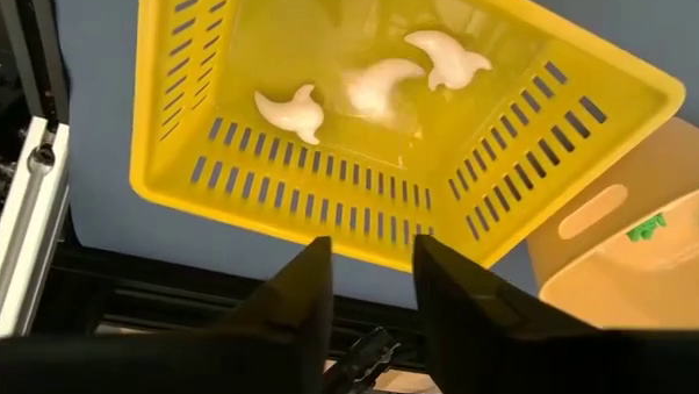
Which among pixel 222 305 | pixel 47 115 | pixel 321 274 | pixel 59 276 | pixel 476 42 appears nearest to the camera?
pixel 321 274

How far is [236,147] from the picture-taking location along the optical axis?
16.8cm

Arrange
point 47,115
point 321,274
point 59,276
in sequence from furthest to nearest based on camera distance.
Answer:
1. point 59,276
2. point 47,115
3. point 321,274

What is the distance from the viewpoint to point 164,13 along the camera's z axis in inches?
3.89

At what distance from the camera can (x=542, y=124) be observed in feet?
0.50

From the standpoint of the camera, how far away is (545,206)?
5.72 inches

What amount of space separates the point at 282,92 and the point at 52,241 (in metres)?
0.14

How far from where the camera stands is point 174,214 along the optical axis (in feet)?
0.74

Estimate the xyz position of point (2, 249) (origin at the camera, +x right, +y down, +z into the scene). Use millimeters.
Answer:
(-167, 25, 177)

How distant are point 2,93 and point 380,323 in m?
0.35

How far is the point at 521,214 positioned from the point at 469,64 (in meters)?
0.06

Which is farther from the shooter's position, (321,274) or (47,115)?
(47,115)

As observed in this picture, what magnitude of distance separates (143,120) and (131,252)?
0.551 ft

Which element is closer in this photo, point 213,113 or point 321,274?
point 321,274

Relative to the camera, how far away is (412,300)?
0.29 meters

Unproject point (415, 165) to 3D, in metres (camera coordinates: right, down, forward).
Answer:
(0.034, -0.016, 0.198)

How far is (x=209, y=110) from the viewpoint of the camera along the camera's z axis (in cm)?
16.9

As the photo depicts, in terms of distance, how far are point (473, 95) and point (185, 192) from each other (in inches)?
5.13

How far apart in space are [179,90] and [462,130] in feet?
0.42

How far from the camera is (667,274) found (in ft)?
0.82

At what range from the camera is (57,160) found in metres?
0.19

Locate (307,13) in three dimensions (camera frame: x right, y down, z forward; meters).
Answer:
(-0.017, -0.072, 0.147)

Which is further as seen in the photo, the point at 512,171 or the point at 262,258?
the point at 262,258
